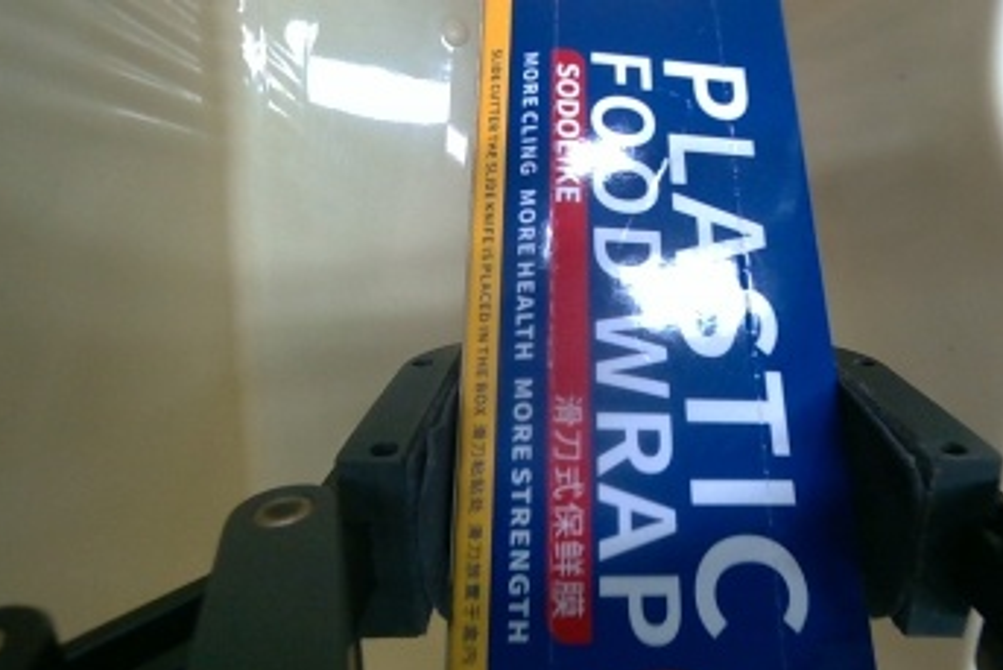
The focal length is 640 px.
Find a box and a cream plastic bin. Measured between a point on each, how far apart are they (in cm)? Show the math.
Box: at (656, 577), depth ≈ 7.4 cm
Cream plastic bin: at (214, 150), depth ≈ 18.4 cm
Difference in the image plane ≈ 14.3 cm
Depth difference = 18.4 - 7.4 = 11.0 cm
Distance = sqrt(difference in the image plane^2 + depth difference^2) = sqrt(14.3^2 + 11.0^2) = 18.0 cm
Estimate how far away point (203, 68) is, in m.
0.18
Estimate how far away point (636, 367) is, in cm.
8.2
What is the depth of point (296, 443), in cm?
21.8
